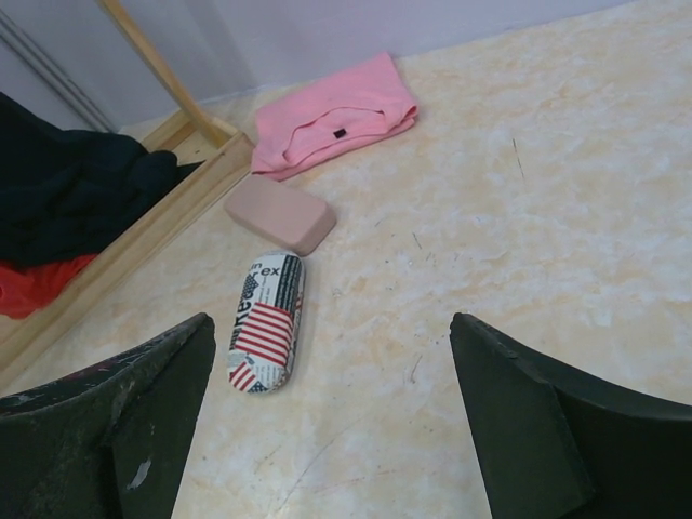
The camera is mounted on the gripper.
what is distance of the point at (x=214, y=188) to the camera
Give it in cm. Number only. 62.1
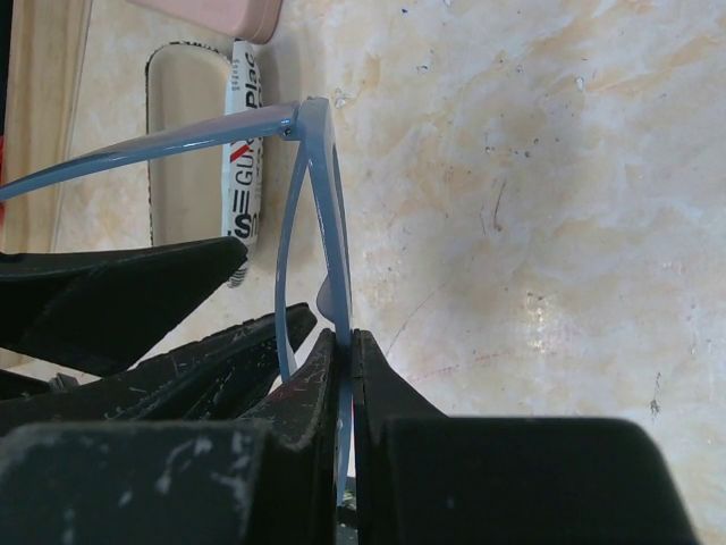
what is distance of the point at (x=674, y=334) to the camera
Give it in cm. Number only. 20.9
